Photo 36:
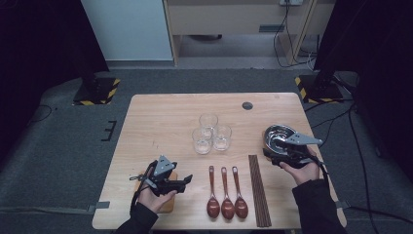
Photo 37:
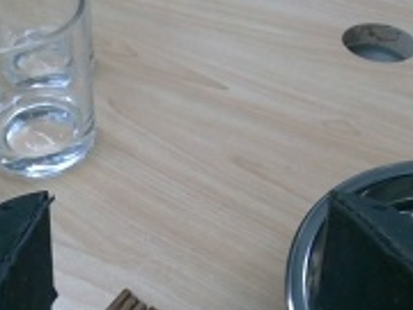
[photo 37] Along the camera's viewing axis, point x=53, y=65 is 22.4 centimetres out.
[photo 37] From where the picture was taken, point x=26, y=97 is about 22.8 centimetres away.
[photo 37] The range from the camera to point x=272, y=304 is 21.8 centimetres.
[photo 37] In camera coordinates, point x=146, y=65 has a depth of 34.5 centimetres.
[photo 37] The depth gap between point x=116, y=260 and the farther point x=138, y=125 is 7.0 centimetres.
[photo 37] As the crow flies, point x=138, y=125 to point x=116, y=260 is 9.7 centimetres.
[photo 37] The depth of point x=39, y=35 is 27.4 centimetres.
